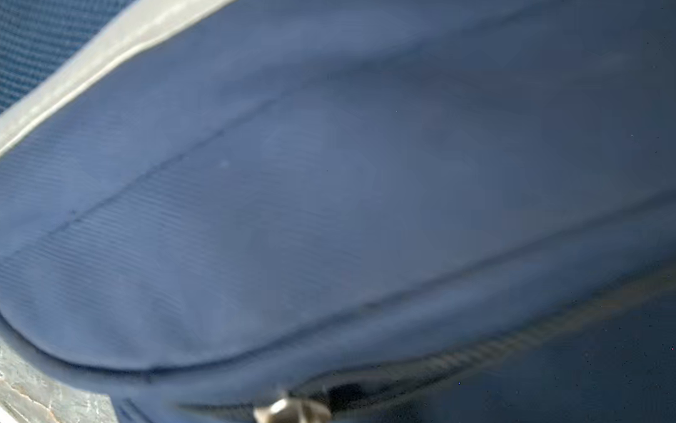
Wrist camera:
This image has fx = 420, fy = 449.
[request] Of the two, point <358, 96> and point <75, 293>, which one is farther back?
[reply] That's point <75, 293>.
[request] Could you estimate how far point <63, 76> is from the camera? Roughly is fine.
[reply] 9cm or so.
[request] What's the range from the camera to point <146, 273>? Roughly is fine.
[reply] Approximately 8cm.
